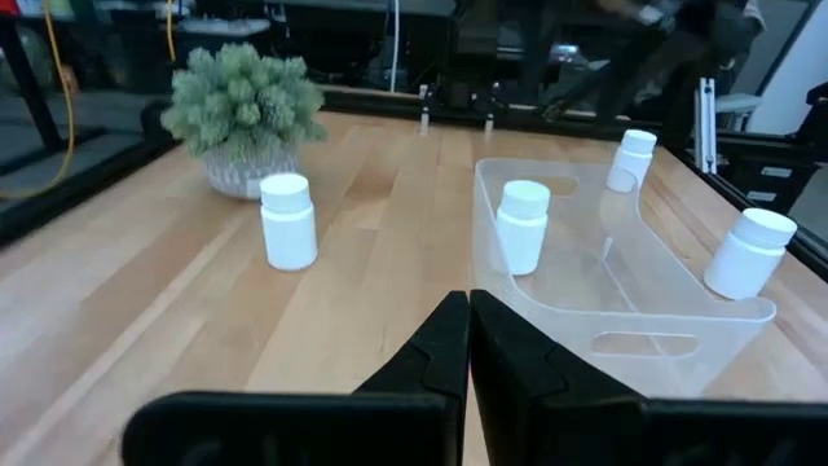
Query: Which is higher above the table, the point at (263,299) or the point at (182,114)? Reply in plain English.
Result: The one that's higher is the point at (182,114).
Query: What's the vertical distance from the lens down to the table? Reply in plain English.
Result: The camera is 0.219 m above the table.
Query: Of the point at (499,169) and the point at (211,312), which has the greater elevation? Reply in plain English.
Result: The one that's higher is the point at (499,169).
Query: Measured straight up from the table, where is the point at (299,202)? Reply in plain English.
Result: Relative to the table, the height of the point at (299,202) is 0.061 m.
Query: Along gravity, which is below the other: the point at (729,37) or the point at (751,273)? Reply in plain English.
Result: Of the point at (729,37) and the point at (751,273), the point at (751,273) is lower.
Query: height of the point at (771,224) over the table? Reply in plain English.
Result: Measured up from the table, the point at (771,224) is at 0.072 m.
